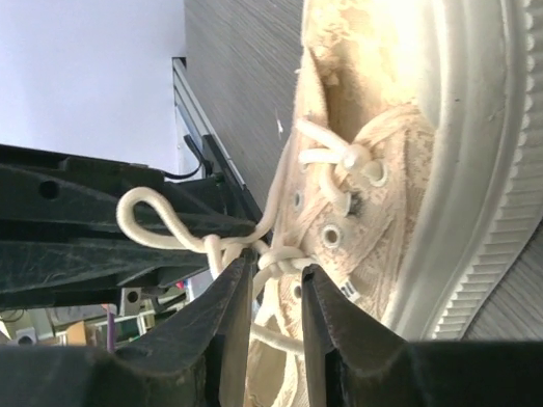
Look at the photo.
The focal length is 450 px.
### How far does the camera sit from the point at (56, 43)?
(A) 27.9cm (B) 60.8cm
(B) 60.8cm

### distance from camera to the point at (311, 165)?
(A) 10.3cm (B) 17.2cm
(B) 17.2cm

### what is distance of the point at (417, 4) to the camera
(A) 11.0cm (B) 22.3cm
(A) 11.0cm

